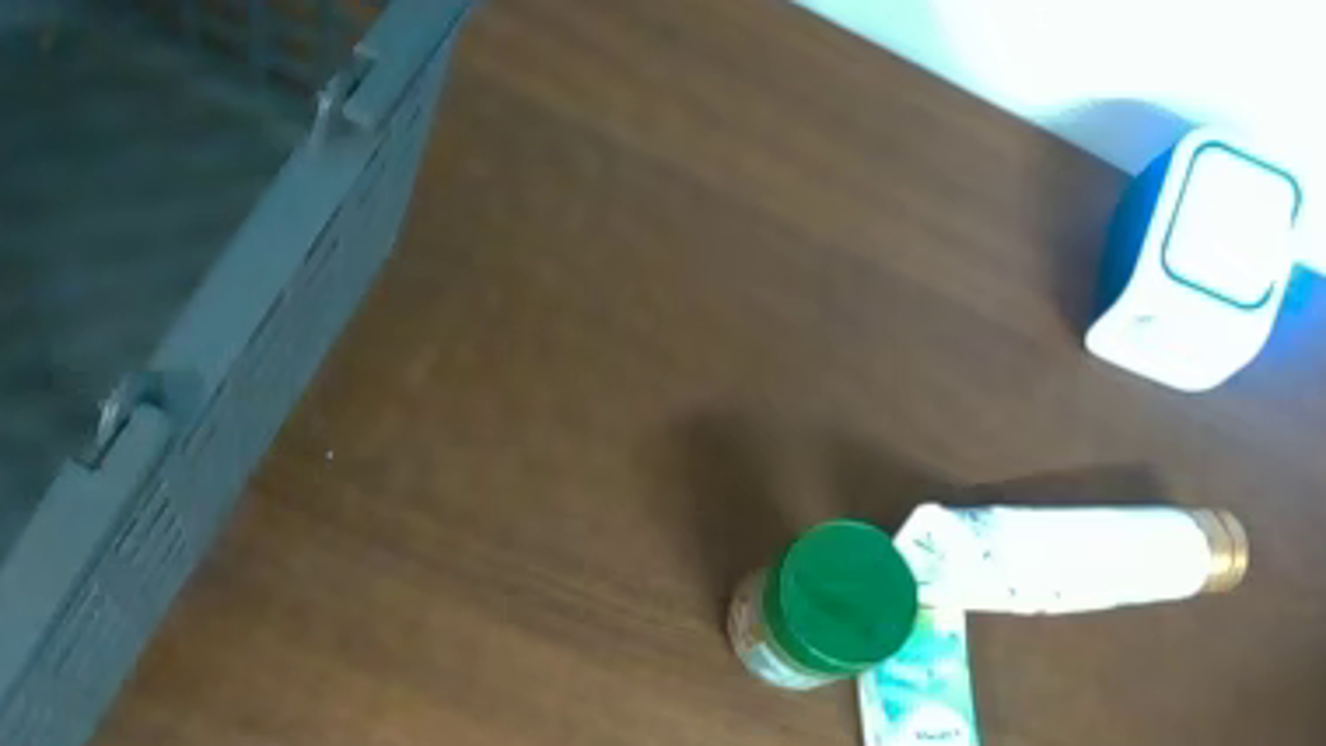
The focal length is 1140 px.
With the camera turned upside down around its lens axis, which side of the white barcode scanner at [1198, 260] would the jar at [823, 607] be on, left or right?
Right.
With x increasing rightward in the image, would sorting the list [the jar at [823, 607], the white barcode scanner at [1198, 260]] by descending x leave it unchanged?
No.
